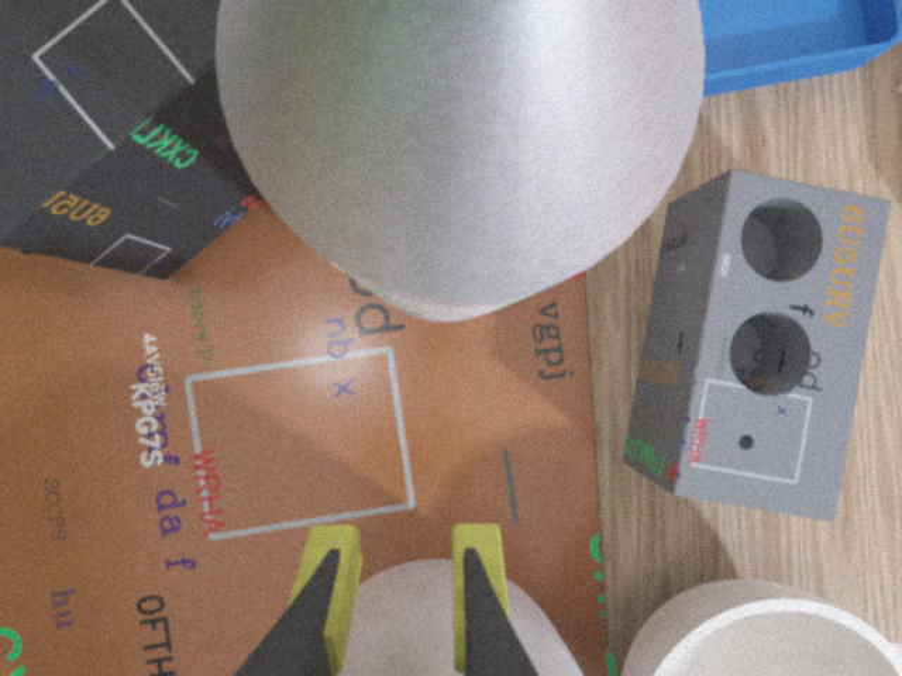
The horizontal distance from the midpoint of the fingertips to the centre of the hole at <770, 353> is 11.0 cm.
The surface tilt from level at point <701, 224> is 90 deg.
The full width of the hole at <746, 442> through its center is 0.4 cm.
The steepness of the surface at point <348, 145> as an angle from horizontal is 55 deg.
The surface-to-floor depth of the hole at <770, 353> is 2.2 cm.
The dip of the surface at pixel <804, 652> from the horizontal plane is 48 deg.
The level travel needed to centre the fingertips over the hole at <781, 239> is 12.9 cm.
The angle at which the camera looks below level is 88 deg.
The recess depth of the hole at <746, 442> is 0.4 cm.
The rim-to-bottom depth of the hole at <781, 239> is 1.9 cm.
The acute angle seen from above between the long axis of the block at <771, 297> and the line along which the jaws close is 79 deg.
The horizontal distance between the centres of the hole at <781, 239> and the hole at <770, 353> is 3.3 cm.
